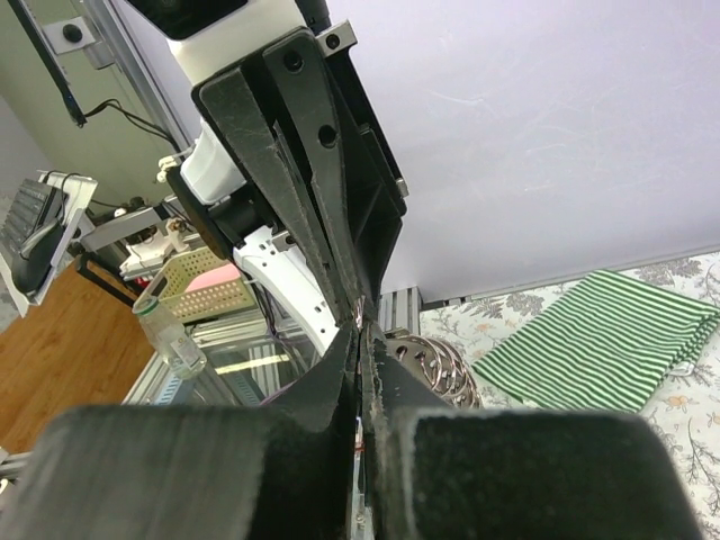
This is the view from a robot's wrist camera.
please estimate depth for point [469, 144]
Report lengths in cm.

69 cm.

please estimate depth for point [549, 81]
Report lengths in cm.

62 cm.

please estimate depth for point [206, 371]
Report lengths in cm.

85 cm.

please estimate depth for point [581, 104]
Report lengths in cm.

64 cm.

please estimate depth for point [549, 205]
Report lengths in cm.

73 cm.

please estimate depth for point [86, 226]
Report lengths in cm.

76 cm.

